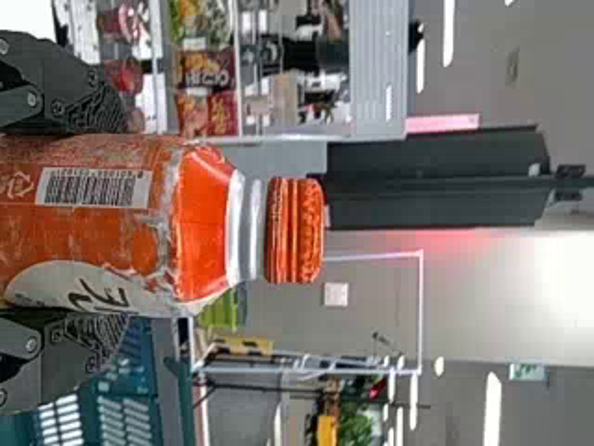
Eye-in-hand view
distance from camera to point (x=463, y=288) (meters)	2.1
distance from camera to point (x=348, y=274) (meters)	2.2
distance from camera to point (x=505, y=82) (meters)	3.8
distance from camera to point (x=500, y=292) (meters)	2.1
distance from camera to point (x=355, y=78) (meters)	1.4
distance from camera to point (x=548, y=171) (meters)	1.3
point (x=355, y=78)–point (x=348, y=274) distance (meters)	1.1
